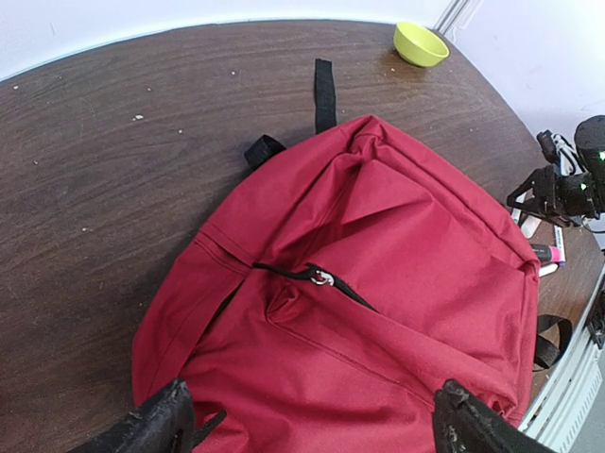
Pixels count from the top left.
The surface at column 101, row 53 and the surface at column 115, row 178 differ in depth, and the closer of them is the surface at column 115, row 178.
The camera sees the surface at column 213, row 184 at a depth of 11.7 inches.
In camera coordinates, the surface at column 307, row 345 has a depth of 8.5 inches.
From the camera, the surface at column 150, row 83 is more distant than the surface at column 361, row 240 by 3.3 inches.
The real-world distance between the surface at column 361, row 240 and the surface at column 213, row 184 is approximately 6.1 inches.
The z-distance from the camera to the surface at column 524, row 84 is 23.3 inches.
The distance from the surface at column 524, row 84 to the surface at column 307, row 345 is 30.7 inches.
